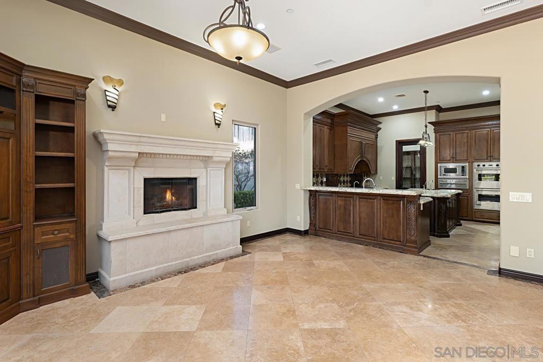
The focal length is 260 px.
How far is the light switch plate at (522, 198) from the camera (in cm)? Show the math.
Opposite edges: (508, 196), (532, 198)
Real size ≈ 30.6 cm
Size in the image = √((532 − 508)² + (198 − 196)²) = 24 px
Depth = focal length × real size / size in the image = 260 × 30.6 / 24 = 331.5 cm
